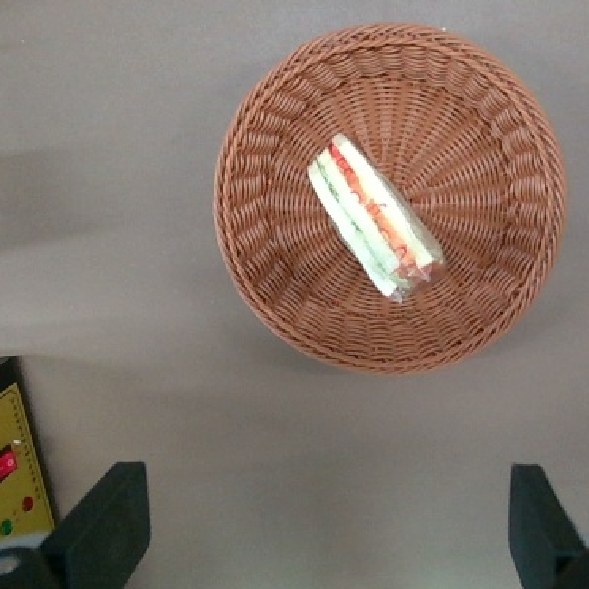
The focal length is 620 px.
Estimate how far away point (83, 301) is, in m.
0.594
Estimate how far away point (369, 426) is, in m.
0.624
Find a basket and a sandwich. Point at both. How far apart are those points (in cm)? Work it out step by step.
Basket: pixel (510, 260), depth ≈ 54.6 cm
Sandwich: pixel (376, 216), depth ≈ 47.1 cm
Offset across the image ≈ 12.3 cm
Depth offset = 54.6 - 47.1 = 7.5 cm
Total distance = sqrt(offset across the image^2 + depth offset^2) = sqrt(12.3^2 + 7.5^2) = 14.4 cm
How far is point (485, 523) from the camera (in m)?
0.651
